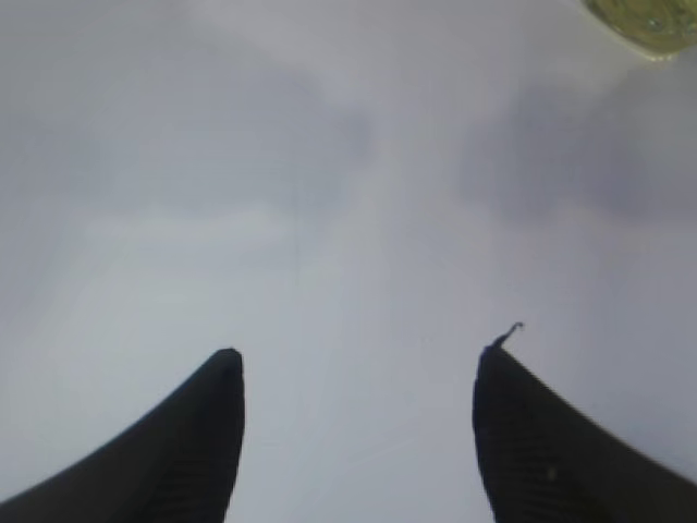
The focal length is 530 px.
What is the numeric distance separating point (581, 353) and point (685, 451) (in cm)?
7.4

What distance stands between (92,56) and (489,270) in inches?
8.14

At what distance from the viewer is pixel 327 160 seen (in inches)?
9.78

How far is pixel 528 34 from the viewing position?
24.1cm

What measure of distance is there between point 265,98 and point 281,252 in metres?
0.071

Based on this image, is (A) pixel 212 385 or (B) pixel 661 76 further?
(B) pixel 661 76

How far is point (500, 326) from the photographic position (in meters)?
0.259

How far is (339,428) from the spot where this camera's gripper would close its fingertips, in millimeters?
157

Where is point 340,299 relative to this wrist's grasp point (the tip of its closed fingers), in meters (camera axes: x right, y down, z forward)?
(-0.006, -0.005, 0.137)

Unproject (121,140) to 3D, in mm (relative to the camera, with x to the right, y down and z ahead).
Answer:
(-104, -48, 247)

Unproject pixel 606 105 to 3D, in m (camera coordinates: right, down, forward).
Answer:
(0.117, -0.063, 0.245)

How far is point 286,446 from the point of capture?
0.875 ft

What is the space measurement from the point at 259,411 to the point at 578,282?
0.545 ft

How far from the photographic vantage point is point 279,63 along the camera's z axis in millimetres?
242

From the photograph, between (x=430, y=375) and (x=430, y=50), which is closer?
(x=430, y=50)

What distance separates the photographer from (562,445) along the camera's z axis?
80mm

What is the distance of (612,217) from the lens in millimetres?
252

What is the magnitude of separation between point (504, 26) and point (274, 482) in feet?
0.794

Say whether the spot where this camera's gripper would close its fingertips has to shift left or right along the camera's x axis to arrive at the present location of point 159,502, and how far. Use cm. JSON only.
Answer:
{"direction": "left", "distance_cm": 2.7}

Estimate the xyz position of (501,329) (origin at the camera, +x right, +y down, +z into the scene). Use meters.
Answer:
(0.074, 0.041, 0.259)

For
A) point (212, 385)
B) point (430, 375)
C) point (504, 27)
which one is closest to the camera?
point (212, 385)

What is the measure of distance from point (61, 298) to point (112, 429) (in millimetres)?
69

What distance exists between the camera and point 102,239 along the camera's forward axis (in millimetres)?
254

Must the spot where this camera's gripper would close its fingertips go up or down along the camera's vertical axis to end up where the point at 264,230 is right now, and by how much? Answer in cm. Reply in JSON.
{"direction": "up", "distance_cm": 3.8}

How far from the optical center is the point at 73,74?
244 millimetres

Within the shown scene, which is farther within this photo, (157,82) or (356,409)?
(356,409)

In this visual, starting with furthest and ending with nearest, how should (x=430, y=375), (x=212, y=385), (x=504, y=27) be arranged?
(x=430, y=375)
(x=504, y=27)
(x=212, y=385)
